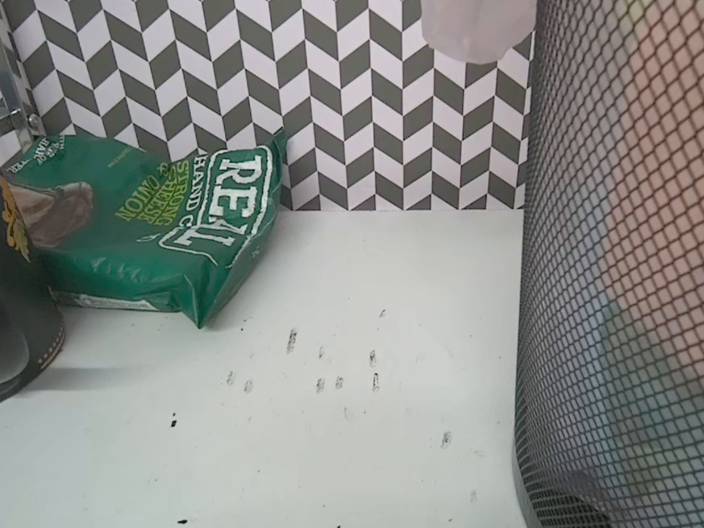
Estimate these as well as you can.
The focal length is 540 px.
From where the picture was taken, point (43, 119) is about 43.9 cm away.
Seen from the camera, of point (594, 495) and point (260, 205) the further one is point (260, 205).
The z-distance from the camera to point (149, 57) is 41.3 cm.
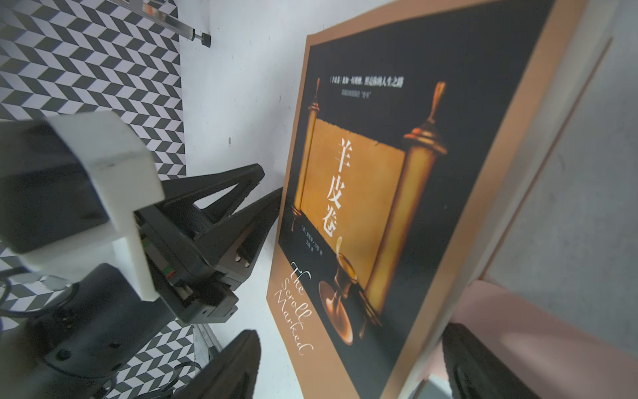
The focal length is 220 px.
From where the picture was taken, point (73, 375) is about 12.2 cm away.
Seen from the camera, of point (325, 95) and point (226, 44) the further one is point (226, 44).
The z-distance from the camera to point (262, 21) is 21.6 cm.
